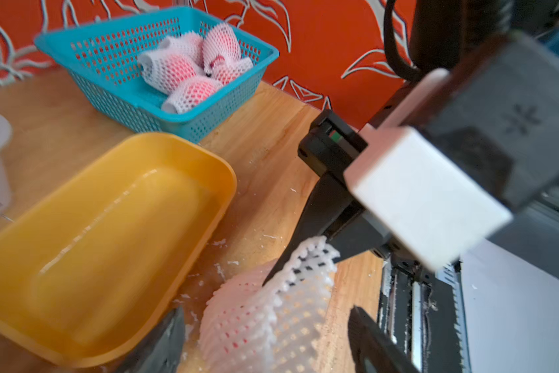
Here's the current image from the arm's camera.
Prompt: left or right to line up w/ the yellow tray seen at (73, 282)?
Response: The answer is left.

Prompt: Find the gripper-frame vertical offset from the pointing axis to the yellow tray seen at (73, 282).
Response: Move the gripper 4.1 inches down.

